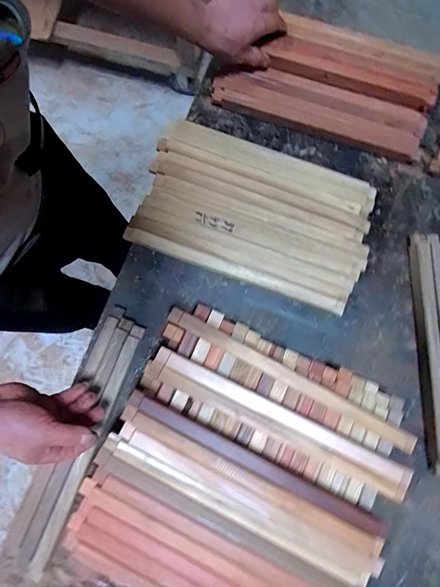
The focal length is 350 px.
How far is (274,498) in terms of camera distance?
1.417 ft

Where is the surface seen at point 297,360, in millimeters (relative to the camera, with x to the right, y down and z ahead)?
(111, 96, 498)

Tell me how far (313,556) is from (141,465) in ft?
0.769

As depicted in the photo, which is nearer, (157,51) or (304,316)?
(304,316)

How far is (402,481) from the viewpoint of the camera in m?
0.439

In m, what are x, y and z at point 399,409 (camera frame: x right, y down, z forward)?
(0.251, 0.162, 0.486)

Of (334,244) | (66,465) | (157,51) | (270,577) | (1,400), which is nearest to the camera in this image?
(1,400)

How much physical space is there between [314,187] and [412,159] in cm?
18.5

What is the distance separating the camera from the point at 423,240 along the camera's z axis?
564mm

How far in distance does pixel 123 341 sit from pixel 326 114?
0.490 m

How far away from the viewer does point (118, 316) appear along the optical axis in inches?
20.87

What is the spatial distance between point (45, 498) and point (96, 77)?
1497 mm

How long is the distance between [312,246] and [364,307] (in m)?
0.133

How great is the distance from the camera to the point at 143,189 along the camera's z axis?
4.430ft

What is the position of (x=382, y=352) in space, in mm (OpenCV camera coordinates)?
(256, 93, 551)

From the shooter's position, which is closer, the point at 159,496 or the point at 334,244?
the point at 159,496

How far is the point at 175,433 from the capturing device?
1.450ft

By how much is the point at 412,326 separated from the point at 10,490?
52.37 inches

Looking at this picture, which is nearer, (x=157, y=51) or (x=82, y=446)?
(x=82, y=446)

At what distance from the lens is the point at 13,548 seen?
472 millimetres

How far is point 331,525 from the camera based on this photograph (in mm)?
427

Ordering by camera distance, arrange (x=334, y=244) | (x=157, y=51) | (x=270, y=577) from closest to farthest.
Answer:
(x=270, y=577) → (x=334, y=244) → (x=157, y=51)

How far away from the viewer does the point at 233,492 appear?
43.0cm
